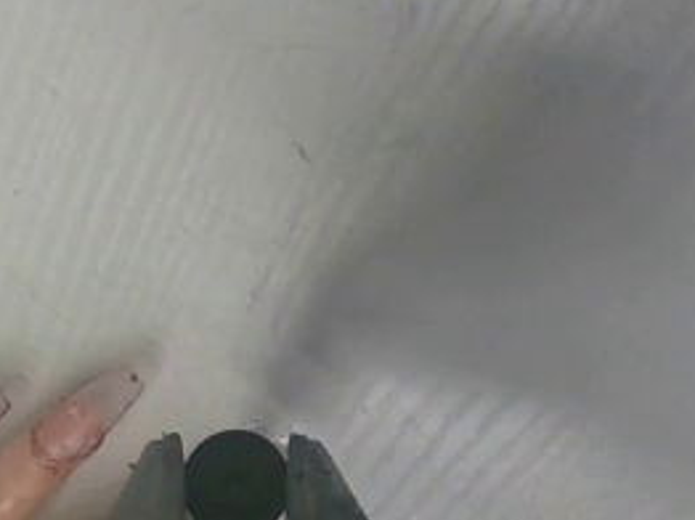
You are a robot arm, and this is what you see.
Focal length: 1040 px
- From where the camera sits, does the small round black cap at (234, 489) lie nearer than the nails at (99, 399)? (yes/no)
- Yes
